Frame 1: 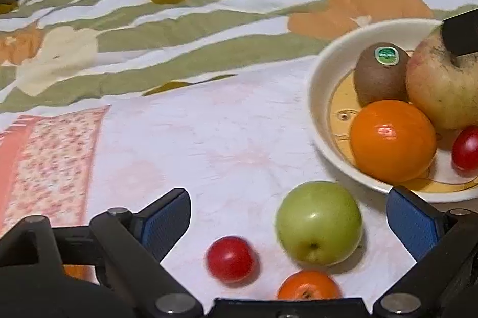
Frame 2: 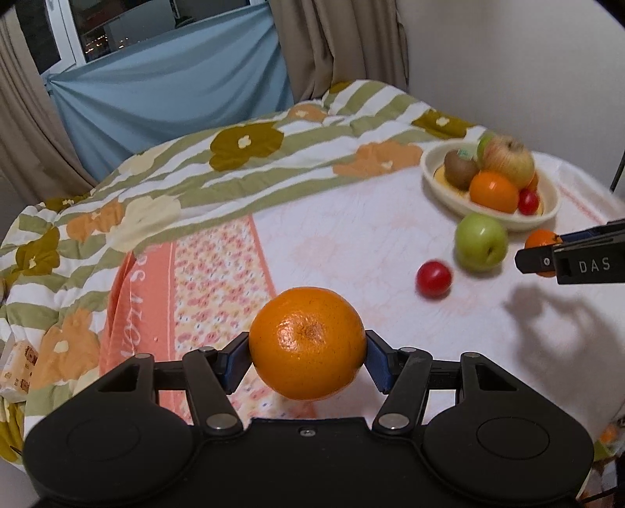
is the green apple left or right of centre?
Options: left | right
right
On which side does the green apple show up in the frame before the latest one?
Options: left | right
right
